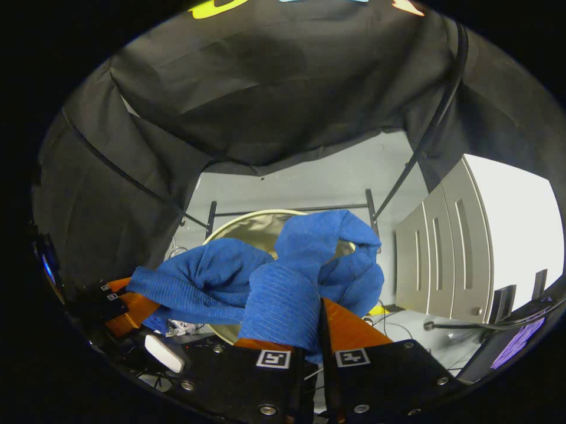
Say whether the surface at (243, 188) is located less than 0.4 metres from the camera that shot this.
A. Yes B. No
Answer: B
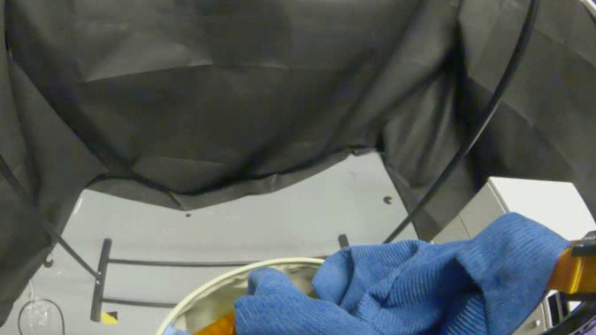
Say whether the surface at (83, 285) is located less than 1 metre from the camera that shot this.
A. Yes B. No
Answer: A
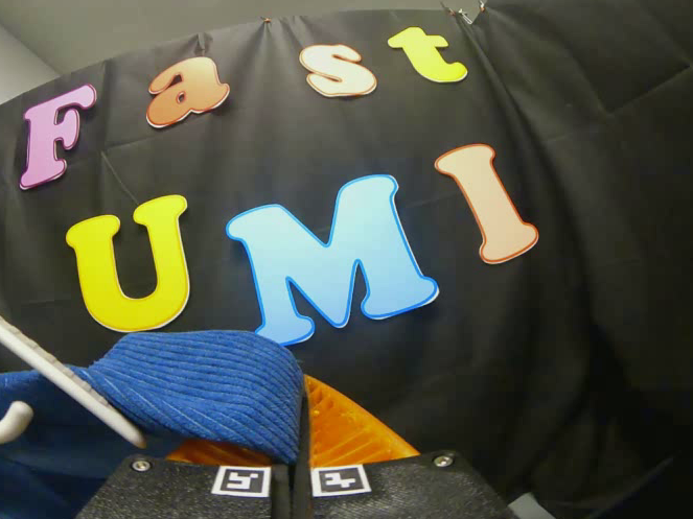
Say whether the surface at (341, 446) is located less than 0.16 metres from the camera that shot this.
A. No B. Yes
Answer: B
